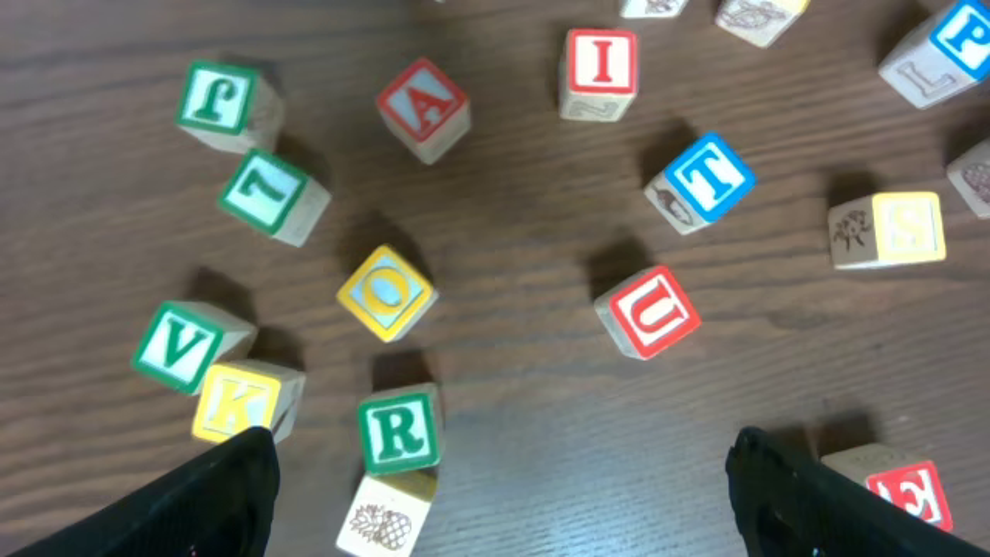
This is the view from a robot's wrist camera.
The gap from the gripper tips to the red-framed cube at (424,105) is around 16.4 centimetres.
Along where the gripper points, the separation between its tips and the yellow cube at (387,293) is 11.3 centimetres.
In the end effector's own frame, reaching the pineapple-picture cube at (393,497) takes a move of 4.1 centimetres left, 9.4 centimetres down and 7.1 centimetres forward.
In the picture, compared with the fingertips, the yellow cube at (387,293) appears higher.
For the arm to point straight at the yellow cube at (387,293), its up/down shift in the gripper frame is 2.4 centimetres down.
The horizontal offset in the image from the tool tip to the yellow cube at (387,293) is 4.5 centimetres left.
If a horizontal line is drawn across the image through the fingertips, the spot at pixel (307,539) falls below it.
